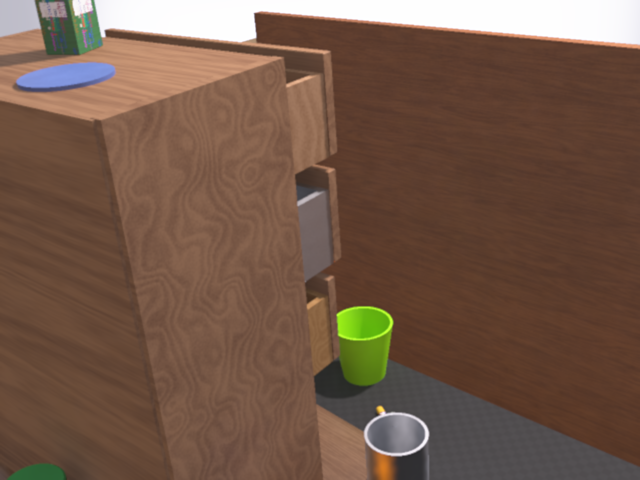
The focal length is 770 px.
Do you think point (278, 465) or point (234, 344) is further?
point (278, 465)

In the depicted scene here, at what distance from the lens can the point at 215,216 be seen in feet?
2.27

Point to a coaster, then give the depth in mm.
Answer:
(66, 77), 692 mm

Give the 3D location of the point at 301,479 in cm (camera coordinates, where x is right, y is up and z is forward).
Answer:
(-2.2, -27.9, 90.4)

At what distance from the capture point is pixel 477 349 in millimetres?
1333

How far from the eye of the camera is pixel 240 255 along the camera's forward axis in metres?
0.73

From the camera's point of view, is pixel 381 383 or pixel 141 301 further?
pixel 381 383

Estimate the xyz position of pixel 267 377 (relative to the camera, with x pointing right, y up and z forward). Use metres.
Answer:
(-0.055, -0.143, 0.808)

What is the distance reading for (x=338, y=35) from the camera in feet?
4.20

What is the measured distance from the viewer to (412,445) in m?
0.91

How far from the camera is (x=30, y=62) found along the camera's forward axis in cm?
78.0

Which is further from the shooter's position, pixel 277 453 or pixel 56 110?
pixel 277 453

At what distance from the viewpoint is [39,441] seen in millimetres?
909

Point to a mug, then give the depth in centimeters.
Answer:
(397,440), 91.2 centimeters

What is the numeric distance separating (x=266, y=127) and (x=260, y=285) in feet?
0.51

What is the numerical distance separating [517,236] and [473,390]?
1.093 feet

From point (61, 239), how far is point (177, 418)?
7.63 inches

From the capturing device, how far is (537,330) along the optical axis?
1.23 m

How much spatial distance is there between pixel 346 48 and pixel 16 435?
2.517 feet
